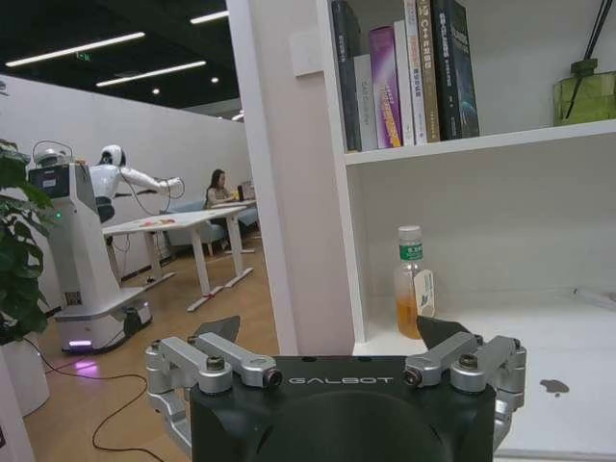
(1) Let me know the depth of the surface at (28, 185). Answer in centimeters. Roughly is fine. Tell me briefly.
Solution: Looking through the camera, the surface at (28, 185) is about 209 cm away.
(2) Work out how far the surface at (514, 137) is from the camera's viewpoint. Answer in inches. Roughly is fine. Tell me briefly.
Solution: The z-distance from the camera to the surface at (514, 137) is 22 in.
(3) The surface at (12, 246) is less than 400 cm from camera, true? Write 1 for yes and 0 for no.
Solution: 1
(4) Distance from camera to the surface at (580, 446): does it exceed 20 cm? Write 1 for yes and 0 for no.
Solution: 1
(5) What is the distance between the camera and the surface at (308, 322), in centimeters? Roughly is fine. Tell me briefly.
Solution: Seen from the camera, the surface at (308, 322) lies at a depth of 98 cm.
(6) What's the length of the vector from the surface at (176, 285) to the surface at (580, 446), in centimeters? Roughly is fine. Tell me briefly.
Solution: Measured in 3D, the distance from the surface at (176, 285) to the surface at (580, 446) is 404 cm.
